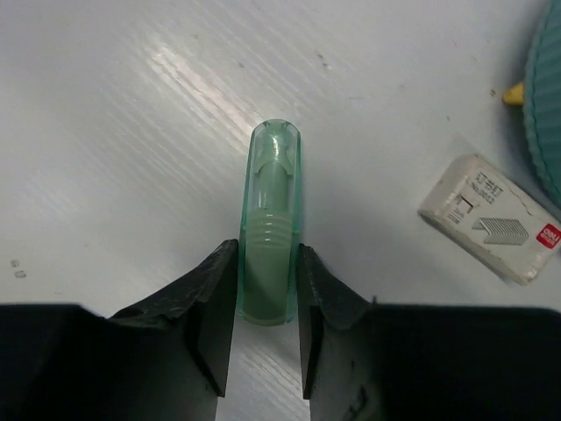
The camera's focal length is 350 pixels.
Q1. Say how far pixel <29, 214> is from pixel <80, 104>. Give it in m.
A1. 0.051 meters.

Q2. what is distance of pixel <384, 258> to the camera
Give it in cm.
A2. 15.4 centimeters.

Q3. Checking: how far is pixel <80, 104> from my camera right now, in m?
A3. 0.140 meters.

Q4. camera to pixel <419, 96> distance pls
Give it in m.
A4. 0.148 meters.

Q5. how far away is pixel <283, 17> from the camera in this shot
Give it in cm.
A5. 14.2 centimeters.

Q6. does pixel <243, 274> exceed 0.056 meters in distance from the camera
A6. Yes.

